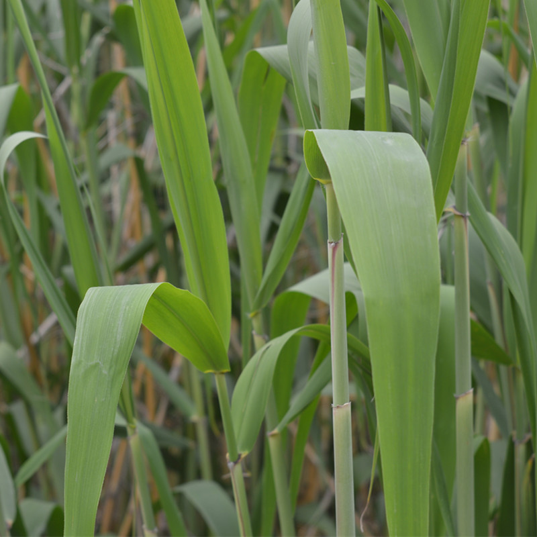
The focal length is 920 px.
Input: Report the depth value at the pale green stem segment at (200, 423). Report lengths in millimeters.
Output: Around 765 mm
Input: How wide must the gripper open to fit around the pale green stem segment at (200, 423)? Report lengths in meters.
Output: Around 0.009 m
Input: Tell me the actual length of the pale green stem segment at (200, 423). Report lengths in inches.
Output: Around 3.9 in
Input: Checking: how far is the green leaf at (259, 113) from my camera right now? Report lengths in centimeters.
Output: Around 54.3 cm
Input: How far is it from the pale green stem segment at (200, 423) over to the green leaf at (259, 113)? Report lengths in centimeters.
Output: Around 31.7 cm
